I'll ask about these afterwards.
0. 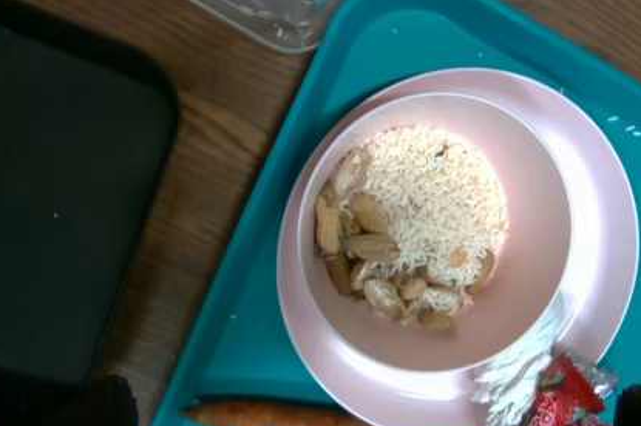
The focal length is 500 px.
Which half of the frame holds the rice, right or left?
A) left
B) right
B)
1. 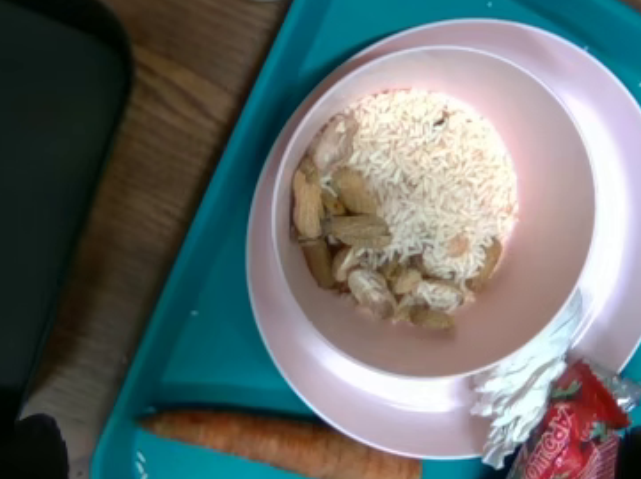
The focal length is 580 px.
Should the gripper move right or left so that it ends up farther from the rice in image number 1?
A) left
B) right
A)
